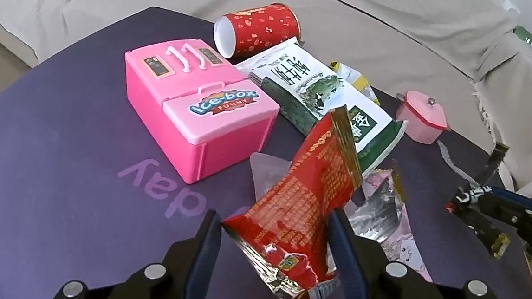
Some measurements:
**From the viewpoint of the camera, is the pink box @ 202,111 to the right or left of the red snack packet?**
left

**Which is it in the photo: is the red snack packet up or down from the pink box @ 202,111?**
down

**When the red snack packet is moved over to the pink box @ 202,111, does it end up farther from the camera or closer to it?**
farther

